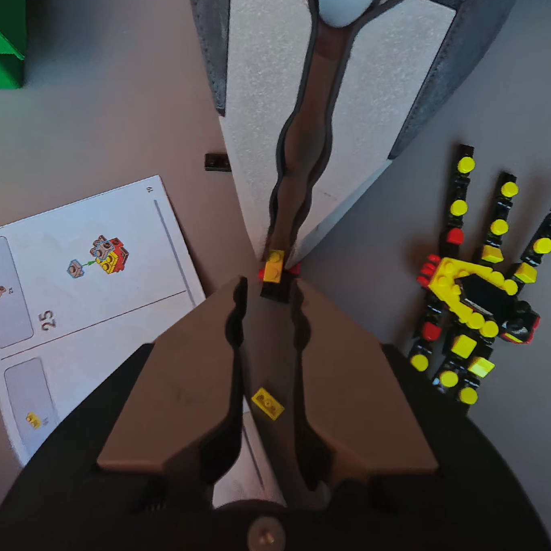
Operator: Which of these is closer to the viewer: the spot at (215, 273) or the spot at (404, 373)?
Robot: The spot at (404, 373)
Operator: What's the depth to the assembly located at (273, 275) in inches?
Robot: 6 in
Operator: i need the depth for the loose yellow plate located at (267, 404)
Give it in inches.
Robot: 6 in
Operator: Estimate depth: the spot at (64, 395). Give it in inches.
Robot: 6 in
